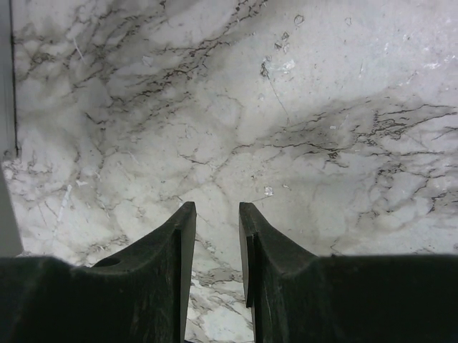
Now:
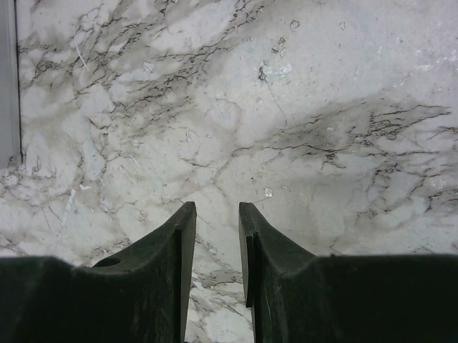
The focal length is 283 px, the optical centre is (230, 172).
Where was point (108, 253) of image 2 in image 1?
[105, 249]
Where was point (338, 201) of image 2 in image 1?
[340, 201]
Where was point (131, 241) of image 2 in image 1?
[128, 237]
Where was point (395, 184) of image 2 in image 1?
[398, 184]
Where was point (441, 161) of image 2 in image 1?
[446, 162]
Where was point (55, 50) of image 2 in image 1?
[51, 42]
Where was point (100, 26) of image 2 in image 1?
[98, 17]
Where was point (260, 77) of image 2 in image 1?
[262, 73]
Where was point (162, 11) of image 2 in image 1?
[162, 3]
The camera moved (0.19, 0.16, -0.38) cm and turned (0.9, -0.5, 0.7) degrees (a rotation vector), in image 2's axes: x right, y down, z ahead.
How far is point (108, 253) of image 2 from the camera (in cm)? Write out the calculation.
Match in image 1: (105, 249)
Lens distortion: small
Without the rotation = (105, 249) rotated by (-0.9, 0.5, -0.7) degrees = (108, 255)
Disparity in y = 255 - 253 = 2 px, too small to triangulate
Depth by eye: about 31.6 cm
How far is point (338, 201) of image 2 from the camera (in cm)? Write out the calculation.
Match in image 1: (340, 201)
Lens distortion: small
Without the rotation = (340, 201) rotated by (-0.9, 0.5, -0.7) degrees = (343, 204)
Disparity in x = 343 - 338 = 5 px, too small to triangulate
Depth by eye: about 19.0 cm
